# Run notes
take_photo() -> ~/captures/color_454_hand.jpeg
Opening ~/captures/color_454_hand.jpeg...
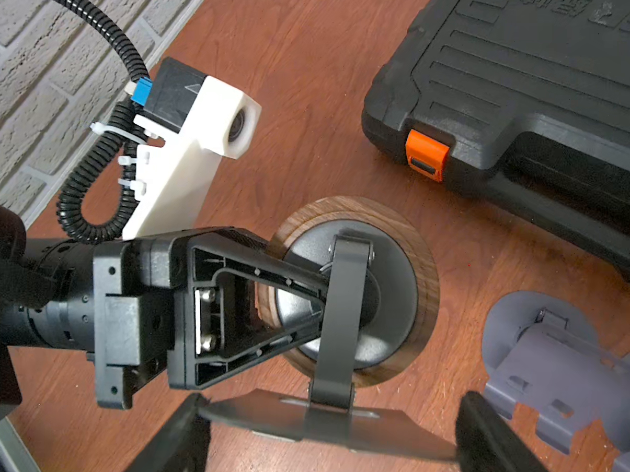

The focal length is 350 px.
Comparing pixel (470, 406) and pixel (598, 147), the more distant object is pixel (598, 147).
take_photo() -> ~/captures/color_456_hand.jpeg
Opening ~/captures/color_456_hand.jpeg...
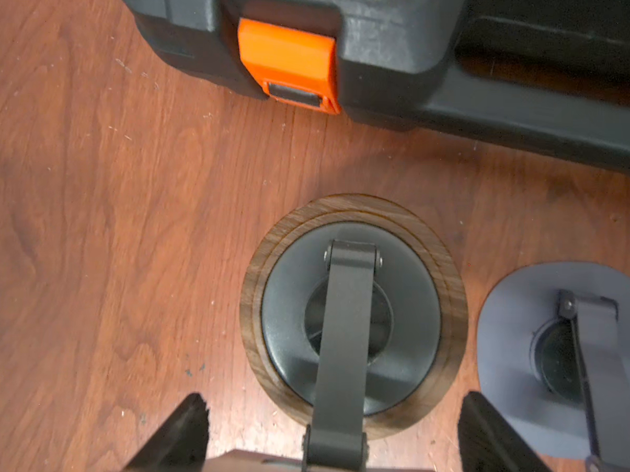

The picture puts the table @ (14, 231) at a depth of 8.6 inches.
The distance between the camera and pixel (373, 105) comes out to 5.2 inches.
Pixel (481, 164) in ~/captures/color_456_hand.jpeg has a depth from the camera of 6.7 inches.
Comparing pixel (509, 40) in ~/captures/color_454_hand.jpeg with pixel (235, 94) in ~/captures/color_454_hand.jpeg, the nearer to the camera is pixel (235, 94) in ~/captures/color_454_hand.jpeg.
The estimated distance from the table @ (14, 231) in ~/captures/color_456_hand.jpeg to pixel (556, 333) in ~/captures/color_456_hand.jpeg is 11.8 inches.
